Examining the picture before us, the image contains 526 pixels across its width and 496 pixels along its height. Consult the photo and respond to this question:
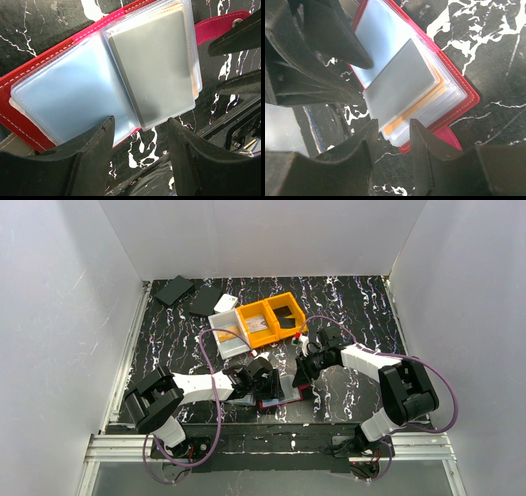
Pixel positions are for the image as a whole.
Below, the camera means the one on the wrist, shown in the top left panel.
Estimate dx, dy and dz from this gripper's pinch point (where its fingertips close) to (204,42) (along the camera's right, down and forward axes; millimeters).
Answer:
(70, -77, 31)

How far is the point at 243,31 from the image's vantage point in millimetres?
109

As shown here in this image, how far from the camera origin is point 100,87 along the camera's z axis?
12.4cm

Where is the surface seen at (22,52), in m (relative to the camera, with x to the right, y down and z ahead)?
(-0.063, -0.027, 0.107)

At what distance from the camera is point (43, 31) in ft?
0.354

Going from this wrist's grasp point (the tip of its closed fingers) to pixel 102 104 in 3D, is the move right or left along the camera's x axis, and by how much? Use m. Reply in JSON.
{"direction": "left", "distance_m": 0.028}

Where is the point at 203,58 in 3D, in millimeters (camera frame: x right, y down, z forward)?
(81, -43, 189)

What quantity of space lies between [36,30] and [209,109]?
0.214m

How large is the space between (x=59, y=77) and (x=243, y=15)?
0.175 m

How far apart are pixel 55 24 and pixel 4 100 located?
0.052 m

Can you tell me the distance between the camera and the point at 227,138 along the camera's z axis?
303 mm

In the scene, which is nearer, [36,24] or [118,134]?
[36,24]

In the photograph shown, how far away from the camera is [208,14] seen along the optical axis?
168mm

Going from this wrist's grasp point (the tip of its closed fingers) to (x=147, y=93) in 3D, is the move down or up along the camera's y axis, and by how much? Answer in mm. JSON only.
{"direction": "up", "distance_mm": 23}

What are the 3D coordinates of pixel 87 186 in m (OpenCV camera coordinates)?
(-0.019, 0.039, 0.079)

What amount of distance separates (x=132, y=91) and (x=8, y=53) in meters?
0.081

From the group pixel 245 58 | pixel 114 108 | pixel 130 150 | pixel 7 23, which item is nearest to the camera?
pixel 7 23

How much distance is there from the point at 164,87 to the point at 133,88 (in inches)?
1.02

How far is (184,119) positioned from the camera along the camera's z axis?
0.699ft

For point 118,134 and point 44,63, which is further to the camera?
point 118,134

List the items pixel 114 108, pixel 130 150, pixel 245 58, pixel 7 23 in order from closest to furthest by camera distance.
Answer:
pixel 7 23 → pixel 114 108 → pixel 130 150 → pixel 245 58

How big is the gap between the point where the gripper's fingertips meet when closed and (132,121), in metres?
0.008

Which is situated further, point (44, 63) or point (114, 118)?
point (114, 118)

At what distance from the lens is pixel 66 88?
110mm

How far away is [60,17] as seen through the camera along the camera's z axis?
110mm

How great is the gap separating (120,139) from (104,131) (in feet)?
0.162

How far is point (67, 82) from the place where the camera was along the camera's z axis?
10.9cm
